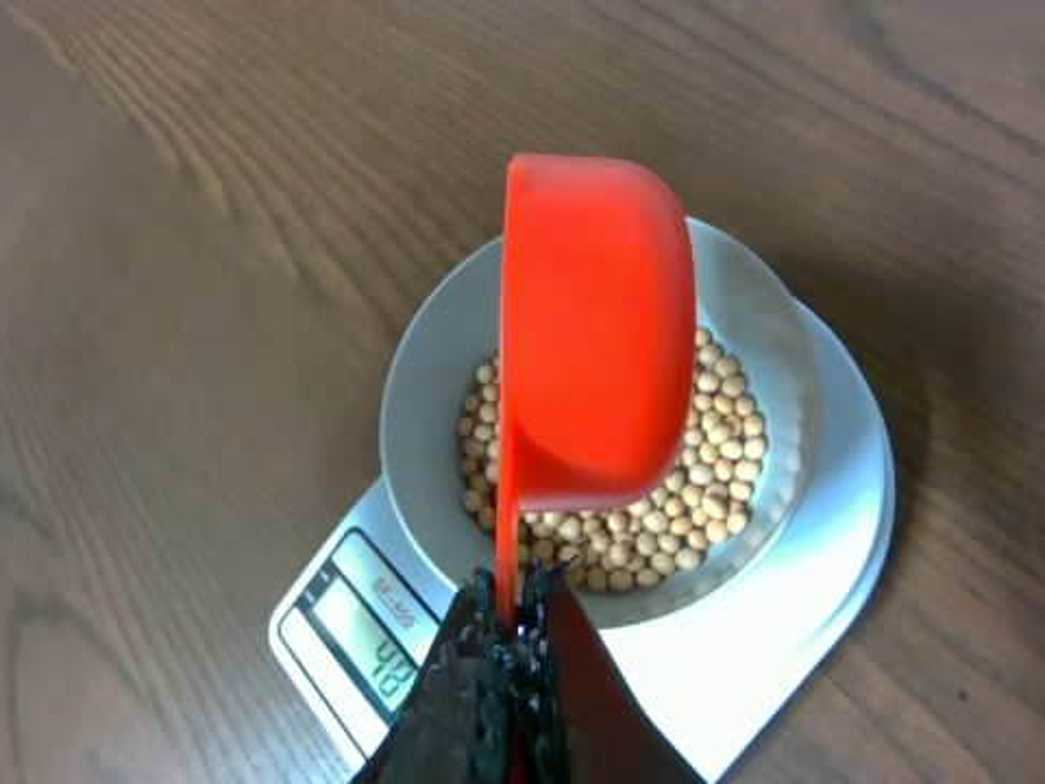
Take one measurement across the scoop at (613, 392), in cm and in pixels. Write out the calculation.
Actual size ≈ 2.6 cm
Opposite edges: (502, 388), (689, 395)
Size in pixels = √((689 − 502)² + (395 − 388)²) = 187 px
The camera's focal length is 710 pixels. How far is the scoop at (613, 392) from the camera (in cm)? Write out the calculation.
Distance from the camera = focal length × actual size ÷ size in pixels = 710 × 2.6 ÷ 187 = 9.9 cm
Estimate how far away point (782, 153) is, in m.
0.281
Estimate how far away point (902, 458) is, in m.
0.230
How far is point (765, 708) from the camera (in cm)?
20.3
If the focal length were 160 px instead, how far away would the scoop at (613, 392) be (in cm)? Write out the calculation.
Distance from the camera = focal length × actual size ÷ size in pixels = 160 × 2.6 ÷ 187 = 2.2 cm
